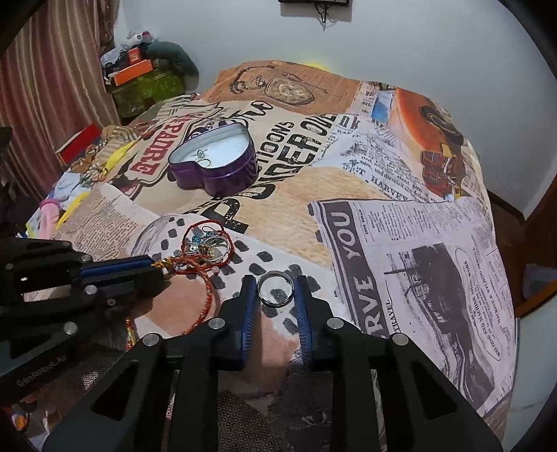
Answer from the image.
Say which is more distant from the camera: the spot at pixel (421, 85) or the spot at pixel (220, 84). the spot at pixel (421, 85)
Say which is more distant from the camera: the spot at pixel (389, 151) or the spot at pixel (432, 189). the spot at pixel (389, 151)
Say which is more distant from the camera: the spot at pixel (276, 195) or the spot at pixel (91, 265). the spot at pixel (276, 195)
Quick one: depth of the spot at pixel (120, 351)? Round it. 8cm
